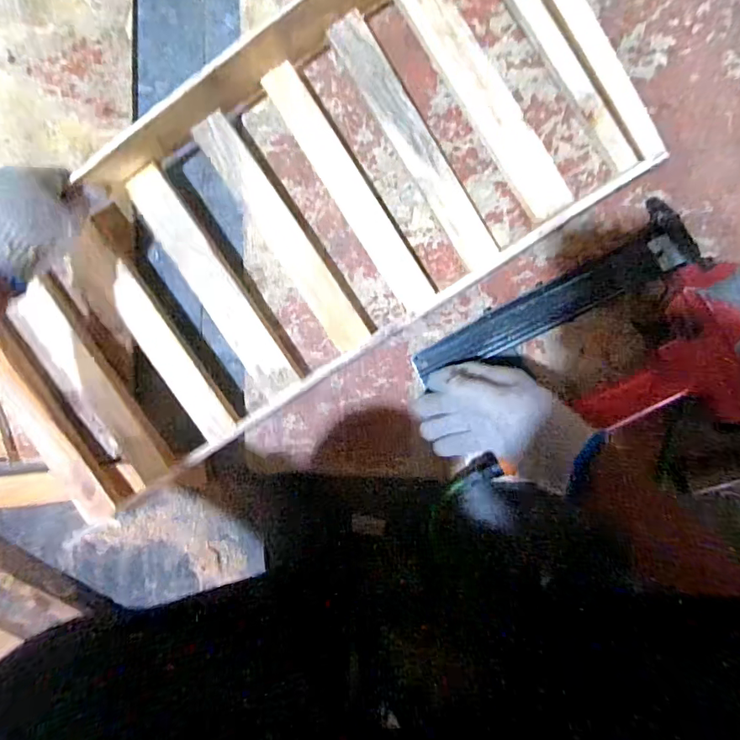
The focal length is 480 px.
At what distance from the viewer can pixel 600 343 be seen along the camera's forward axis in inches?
19.71

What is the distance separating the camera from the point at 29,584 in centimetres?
58.9

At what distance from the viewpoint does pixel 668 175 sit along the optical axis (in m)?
0.49

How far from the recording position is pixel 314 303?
498 mm

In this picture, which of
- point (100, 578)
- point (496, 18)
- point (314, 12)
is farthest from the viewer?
point (100, 578)

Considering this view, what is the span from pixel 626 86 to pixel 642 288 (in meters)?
0.19

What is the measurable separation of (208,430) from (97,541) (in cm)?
23.2

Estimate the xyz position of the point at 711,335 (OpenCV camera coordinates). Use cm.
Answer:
(31.9, -3.5, 45.0)

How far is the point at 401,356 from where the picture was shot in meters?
0.53

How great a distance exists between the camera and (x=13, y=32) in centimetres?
50.1

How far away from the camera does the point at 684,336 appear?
18.26 inches

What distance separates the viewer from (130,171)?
486mm

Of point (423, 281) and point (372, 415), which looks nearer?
point (423, 281)

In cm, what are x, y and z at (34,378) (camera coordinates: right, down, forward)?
(-37.8, 0.7, 53.7)

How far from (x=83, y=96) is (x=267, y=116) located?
212 mm

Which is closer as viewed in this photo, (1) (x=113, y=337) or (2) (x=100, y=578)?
(1) (x=113, y=337)

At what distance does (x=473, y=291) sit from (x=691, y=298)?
0.671 feet

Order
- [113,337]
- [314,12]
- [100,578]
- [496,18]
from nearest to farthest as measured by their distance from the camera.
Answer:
[314,12]
[496,18]
[113,337]
[100,578]

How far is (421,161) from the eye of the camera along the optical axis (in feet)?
1.54

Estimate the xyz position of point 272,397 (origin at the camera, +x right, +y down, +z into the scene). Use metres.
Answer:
(-0.102, 0.026, 0.506)

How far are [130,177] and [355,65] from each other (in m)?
0.26

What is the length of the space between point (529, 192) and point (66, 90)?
51.9 centimetres

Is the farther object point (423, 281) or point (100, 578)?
point (100, 578)
